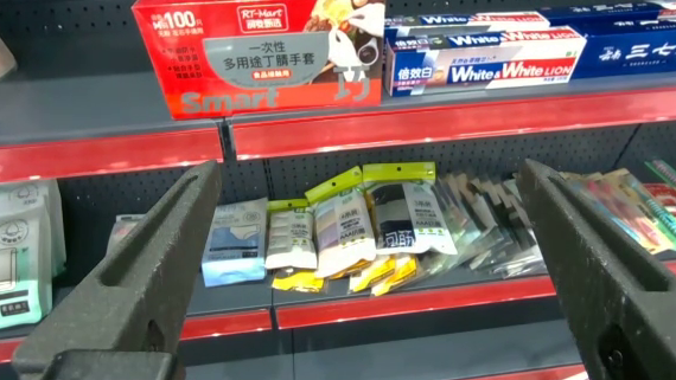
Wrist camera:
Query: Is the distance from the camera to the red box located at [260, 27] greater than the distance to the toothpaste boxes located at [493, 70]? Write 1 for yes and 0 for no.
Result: 0
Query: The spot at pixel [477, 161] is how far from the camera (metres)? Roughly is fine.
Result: ~0.89 m.
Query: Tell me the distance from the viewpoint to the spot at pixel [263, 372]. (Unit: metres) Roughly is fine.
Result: ~0.98 m.
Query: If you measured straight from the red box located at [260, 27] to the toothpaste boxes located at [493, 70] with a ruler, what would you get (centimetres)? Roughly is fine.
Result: ~26 cm.
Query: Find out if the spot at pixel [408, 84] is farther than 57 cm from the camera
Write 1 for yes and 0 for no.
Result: 0
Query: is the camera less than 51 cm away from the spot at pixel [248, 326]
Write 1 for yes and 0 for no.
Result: 0
